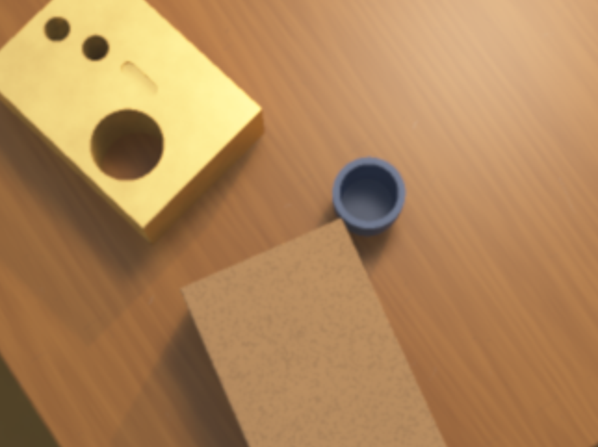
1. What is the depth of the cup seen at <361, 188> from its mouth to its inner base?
3.4 cm
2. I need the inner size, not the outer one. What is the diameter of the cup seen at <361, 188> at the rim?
4.0 cm
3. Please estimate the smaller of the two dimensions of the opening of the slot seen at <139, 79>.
1.0 cm
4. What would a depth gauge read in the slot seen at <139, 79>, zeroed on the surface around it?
0.4 cm
